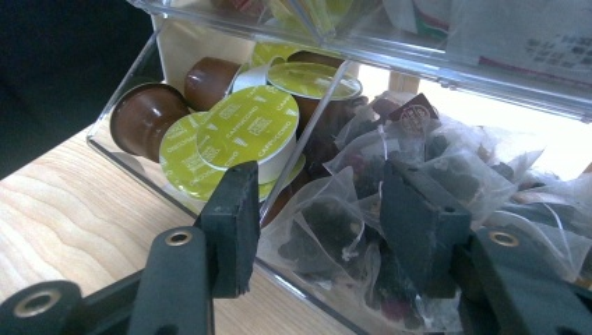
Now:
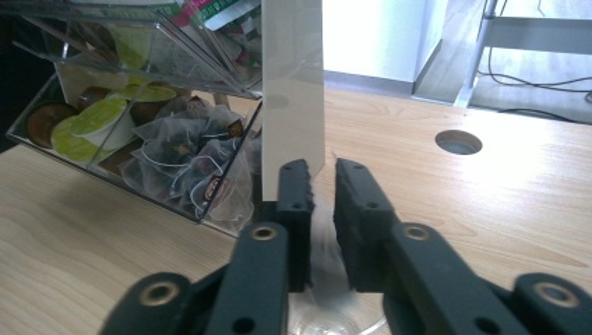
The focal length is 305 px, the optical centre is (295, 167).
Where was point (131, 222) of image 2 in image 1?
[275, 293]
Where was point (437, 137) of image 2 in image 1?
out of view
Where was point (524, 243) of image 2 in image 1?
out of view
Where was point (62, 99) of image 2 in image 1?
[160, 77]
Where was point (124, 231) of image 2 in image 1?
[268, 310]
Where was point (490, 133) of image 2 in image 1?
out of view
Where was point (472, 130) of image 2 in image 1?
out of view
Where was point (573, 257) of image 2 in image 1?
out of view
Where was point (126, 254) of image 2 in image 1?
out of view
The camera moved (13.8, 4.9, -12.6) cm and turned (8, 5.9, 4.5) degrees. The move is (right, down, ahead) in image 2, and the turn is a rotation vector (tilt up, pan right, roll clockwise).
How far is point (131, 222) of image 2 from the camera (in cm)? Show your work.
In image 1: (275, 293)
Lens distortion: small
Without the rotation = (275, 293) rotated by (-8, -5.9, -4.5) degrees = (253, 351)
Disparity in y = 351 − 222 = 129 px
Pixels from centre = 351 − 167 = 184 px
Depth = (focal length × move down − pixels from centre × move ahead) ÷ disparity = (305 × 4.9 − 184 × (-12.6)) ÷ 129 = (1494.5 − (-2318.4)) ÷ 129 = 3812.9 ÷ 129 = 29.6 cm
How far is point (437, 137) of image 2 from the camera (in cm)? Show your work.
In image 1: out of view, so can't triangulate
Depth ≈ 36.2 cm
